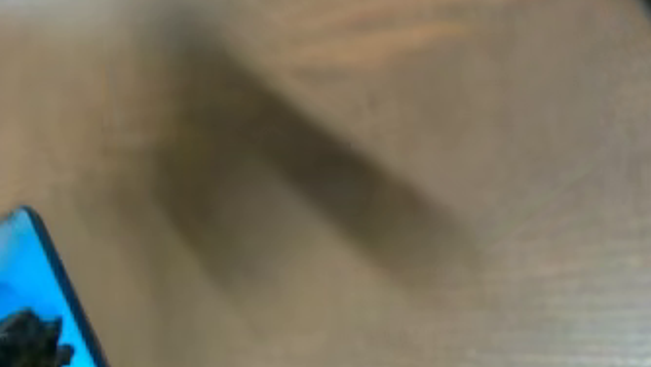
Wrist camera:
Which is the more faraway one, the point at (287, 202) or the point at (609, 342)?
the point at (287, 202)

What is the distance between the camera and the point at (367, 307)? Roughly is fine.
roughly 283 mm

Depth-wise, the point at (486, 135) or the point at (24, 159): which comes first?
the point at (486, 135)

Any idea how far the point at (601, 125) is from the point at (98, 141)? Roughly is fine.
roughly 364 mm

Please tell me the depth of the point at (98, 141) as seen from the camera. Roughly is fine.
roughly 464 mm

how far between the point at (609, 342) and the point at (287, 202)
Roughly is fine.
roughly 162 mm

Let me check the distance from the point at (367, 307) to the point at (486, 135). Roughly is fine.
roughly 94 mm

